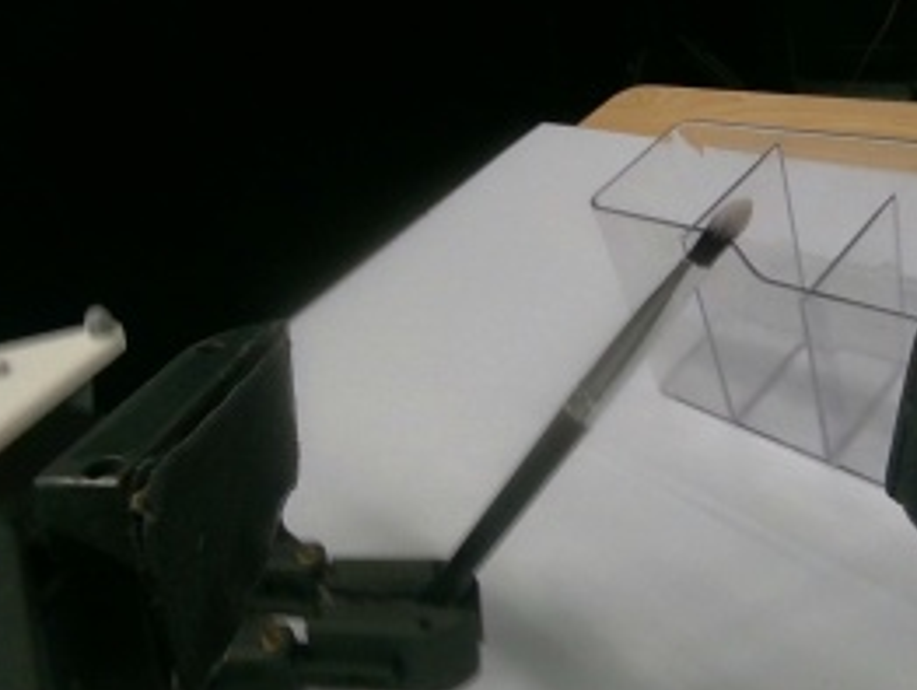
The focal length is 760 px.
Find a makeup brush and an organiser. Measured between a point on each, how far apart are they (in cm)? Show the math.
Makeup brush: at (540, 464), depth ~ 16.6 cm
Organiser: at (876, 253), depth ~ 25.5 cm
Offset in the image plane ~ 12.8 cm
Depth offset = 25.5 - 16.6 = 8.9 cm
Straight-line distance = sqrt(offset in the image plane**2 + depth offset**2) = sqrt(12.8**2 + 8.9**2) = 15.6 cm
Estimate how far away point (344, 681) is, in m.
0.179
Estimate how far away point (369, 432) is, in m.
0.390
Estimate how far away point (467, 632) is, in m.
0.180
